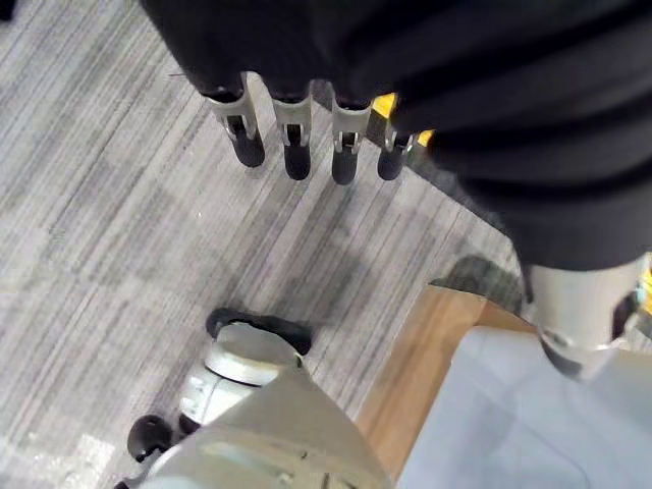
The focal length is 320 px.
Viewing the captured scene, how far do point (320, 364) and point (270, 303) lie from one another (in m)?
0.147

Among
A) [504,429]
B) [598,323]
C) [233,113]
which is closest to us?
[598,323]

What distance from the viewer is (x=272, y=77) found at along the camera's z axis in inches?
3.03

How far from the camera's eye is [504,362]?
1.377 ft

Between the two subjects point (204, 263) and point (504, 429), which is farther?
point (204, 263)

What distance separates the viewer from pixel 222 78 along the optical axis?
0.084 meters

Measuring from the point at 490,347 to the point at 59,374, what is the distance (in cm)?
66.1

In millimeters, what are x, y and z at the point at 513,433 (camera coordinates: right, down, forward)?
(208, 197, 369)

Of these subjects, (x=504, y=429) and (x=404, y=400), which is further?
(x=404, y=400)

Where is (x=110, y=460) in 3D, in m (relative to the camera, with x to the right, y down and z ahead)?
(-0.369, 0.328, 0.528)

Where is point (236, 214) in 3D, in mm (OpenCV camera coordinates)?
(-167, -84, 551)

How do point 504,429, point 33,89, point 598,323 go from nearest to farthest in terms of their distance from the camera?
point 598,323
point 504,429
point 33,89

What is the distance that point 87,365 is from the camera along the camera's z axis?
0.515 metres

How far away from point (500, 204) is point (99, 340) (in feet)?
2.054

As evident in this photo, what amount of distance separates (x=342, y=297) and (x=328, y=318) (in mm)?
46

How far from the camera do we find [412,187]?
1.998ft

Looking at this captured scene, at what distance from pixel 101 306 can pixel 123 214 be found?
0.152 meters

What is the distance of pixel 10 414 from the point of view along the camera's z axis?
495 millimetres

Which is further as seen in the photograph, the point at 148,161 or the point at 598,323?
the point at 148,161

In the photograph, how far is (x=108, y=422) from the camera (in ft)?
1.724

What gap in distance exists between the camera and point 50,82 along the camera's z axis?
19.26 inches

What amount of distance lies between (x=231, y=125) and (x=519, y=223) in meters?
0.116

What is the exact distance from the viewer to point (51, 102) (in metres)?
0.491
